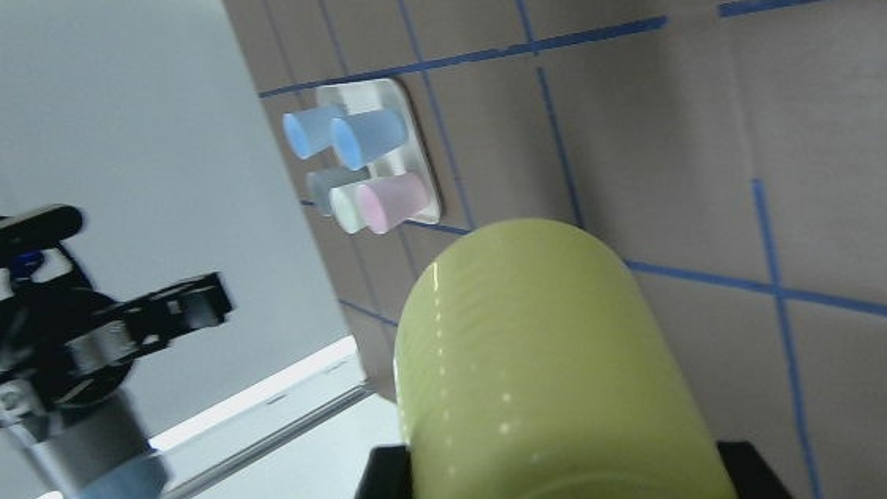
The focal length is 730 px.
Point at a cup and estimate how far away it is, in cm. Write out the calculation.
Pixel: (363, 136)
Edge pixels: (336, 148), (400, 117)
Apparent size = √((400 − 336)² + (148 − 117)²) = 71 px
Real size ≈ 10.0 cm
Distance from the camera = focal length × real size ÷ apparent size = 730 × 10.0 ÷ 71 = 102.8 cm
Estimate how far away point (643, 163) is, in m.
0.692
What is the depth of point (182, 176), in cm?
161.9
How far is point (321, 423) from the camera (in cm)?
177.4
